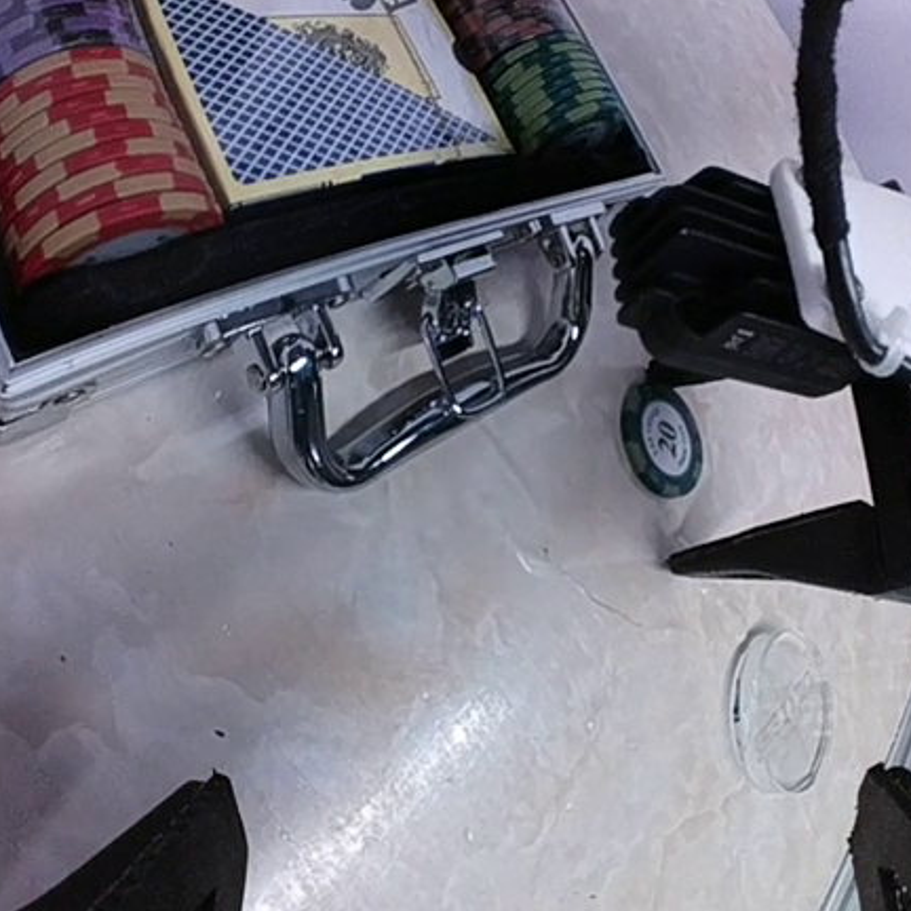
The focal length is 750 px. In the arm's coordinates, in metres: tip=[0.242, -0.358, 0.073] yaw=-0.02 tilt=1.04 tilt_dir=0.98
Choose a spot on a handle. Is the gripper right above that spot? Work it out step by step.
Handle: at (422, 412)
Where the gripper would land: (328, 788)
Offset right in the image: about 0.014 m
Offset up in the image: about 0.085 m
Image right, in the arm's axes = (cos(yaw), sin(yaw)) = (cos(-0.02), sin(-0.02)) = (1.000, -0.020)
Image up, in the arm's axes = (-sin(yaw), cos(yaw)) = (0.020, 1.000)
Move = offset right * image right + offset up * image up = 0.014 * (1.000, -0.020) + 0.085 * (0.020, 1.000) = (0.016, 0.085) m
New position = tip + move = (0.242, -0.358) + (0.016, 0.085) = (0.258, -0.273) m
Length of the move = sqrt(0.016^2 + 0.085^2) = 0.086 m
Lined up (within 0.02 m)? 0.086 >= 0.02, so no
